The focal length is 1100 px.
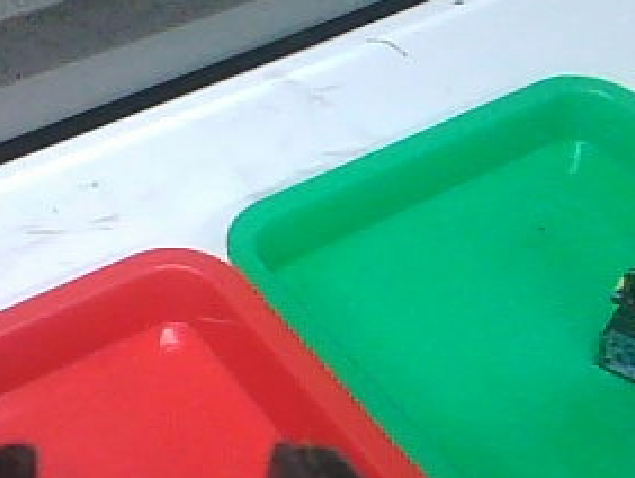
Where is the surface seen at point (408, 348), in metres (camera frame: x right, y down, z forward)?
(0.042, 0.052, 0.529)

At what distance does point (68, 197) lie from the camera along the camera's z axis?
586 mm

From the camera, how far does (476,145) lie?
61.3 cm

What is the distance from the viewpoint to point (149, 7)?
59.1 centimetres

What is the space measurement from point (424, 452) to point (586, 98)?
269 millimetres

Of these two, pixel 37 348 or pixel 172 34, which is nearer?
pixel 37 348

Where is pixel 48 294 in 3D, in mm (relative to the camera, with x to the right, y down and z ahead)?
(-122, 25, 492)

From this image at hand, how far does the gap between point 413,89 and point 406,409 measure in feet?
0.80

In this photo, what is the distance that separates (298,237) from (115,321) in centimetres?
10.6

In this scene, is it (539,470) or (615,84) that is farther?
(615,84)

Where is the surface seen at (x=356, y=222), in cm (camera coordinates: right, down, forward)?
(2.0, -0.9, 57.9)

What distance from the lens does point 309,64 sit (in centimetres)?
69.3

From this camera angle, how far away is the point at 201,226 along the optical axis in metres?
0.58

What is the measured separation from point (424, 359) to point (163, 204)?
164 mm

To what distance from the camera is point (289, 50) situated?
27.60 inches

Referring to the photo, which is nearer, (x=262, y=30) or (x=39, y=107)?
(x=39, y=107)

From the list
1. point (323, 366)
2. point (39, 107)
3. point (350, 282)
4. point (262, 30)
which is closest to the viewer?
point (323, 366)

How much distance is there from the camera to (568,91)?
0.64 m

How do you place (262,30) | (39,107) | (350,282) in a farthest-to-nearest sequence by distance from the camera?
1. (262,30)
2. (39,107)
3. (350,282)

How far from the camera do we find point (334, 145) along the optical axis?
636 millimetres

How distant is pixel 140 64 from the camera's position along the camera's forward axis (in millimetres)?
631

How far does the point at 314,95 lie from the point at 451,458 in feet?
0.87

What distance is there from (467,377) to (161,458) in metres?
0.15
